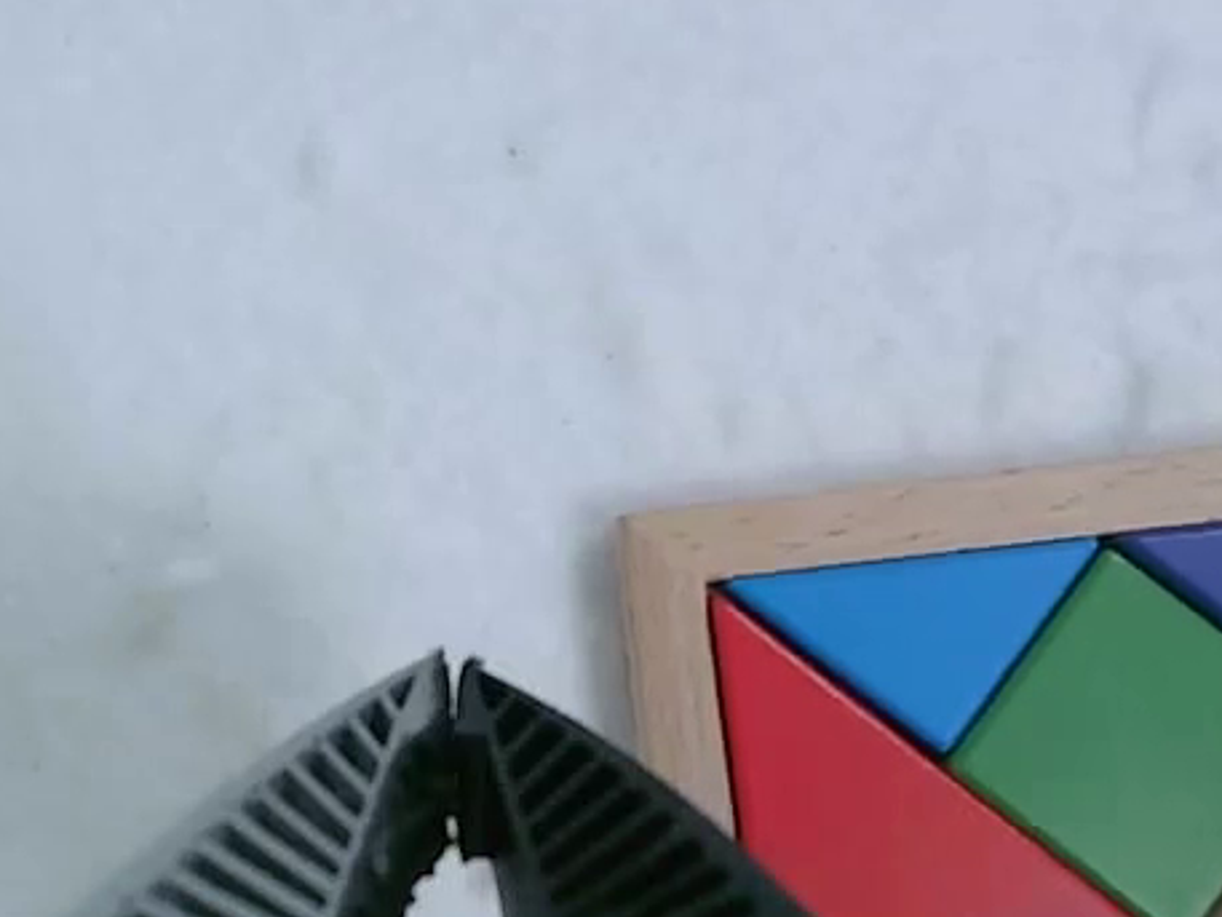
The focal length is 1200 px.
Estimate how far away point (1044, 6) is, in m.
0.169
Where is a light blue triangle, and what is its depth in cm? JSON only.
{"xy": [921, 632], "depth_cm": 14.7}
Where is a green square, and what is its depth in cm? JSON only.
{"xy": [1140, 739], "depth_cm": 14.5}
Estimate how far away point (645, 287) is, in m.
0.164
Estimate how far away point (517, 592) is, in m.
0.158
